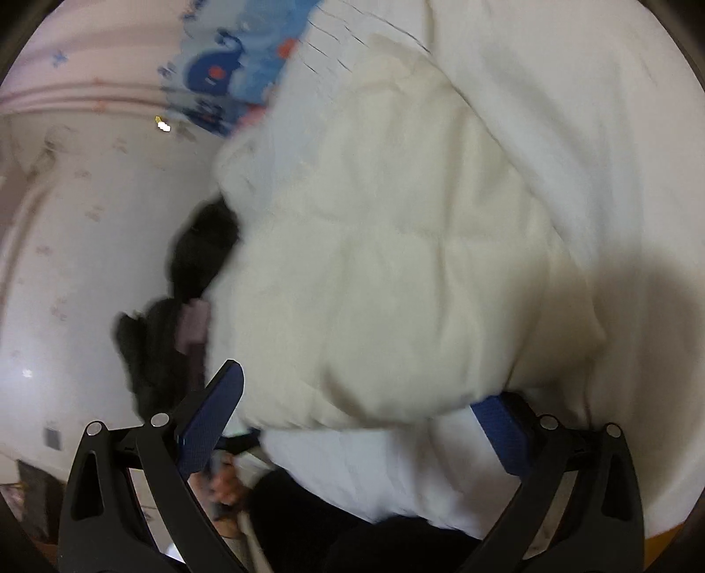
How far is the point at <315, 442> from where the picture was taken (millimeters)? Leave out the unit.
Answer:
256
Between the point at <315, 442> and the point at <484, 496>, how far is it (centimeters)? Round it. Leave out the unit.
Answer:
20
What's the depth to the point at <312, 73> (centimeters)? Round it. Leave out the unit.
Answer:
51
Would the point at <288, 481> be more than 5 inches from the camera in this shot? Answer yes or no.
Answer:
yes
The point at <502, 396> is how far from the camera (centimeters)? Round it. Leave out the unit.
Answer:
9
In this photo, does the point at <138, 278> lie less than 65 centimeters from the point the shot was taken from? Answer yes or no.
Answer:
no
